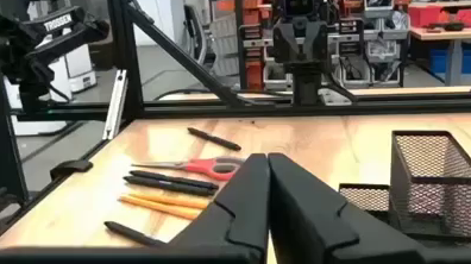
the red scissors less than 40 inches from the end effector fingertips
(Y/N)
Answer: Y
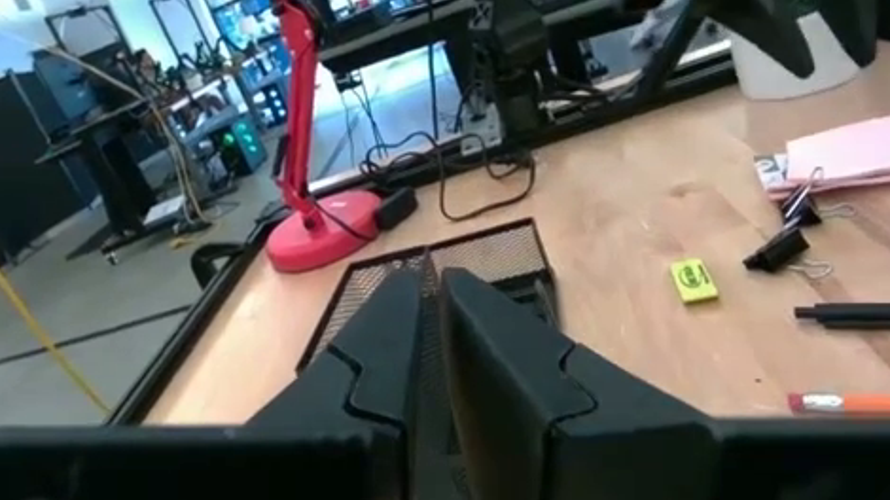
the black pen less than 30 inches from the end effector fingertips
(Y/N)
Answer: Y
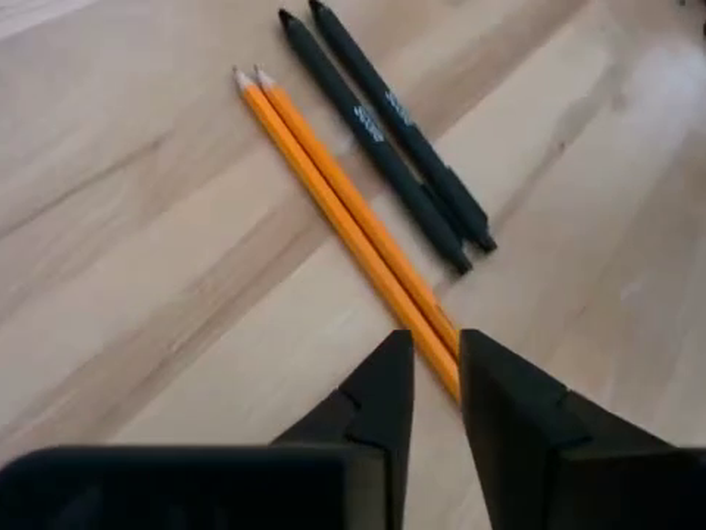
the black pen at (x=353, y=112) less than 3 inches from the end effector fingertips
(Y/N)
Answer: N
